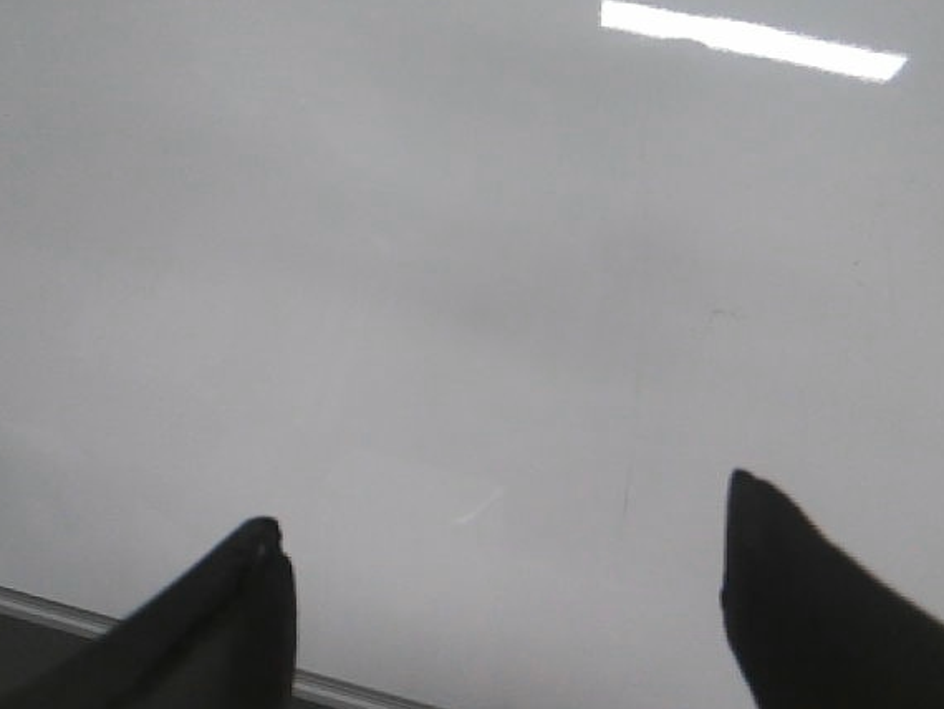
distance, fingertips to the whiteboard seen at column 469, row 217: 0.244 meters
